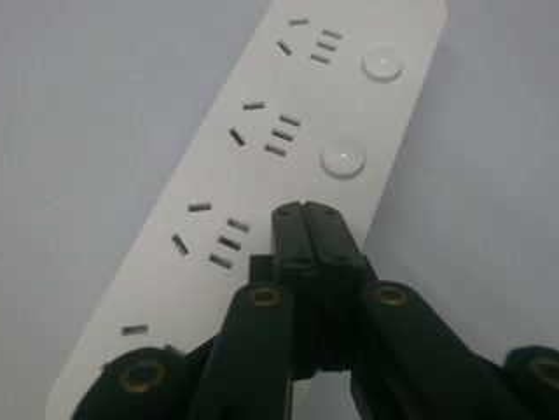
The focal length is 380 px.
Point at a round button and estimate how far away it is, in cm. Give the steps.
Position in the image: (343, 154)
Edge pixels: (322, 159), (364, 159)
Apparent size = 364 - 322 = 42 px
Actual size: about 1.4 cm
Distance from the camera = focal length * actual size / apparent size = 380 * 1.4 / 42 = 12.7 cm
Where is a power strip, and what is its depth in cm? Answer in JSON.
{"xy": [296, 142], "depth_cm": 13.1}
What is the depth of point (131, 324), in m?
0.112
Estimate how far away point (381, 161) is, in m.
0.128
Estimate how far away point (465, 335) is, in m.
0.139
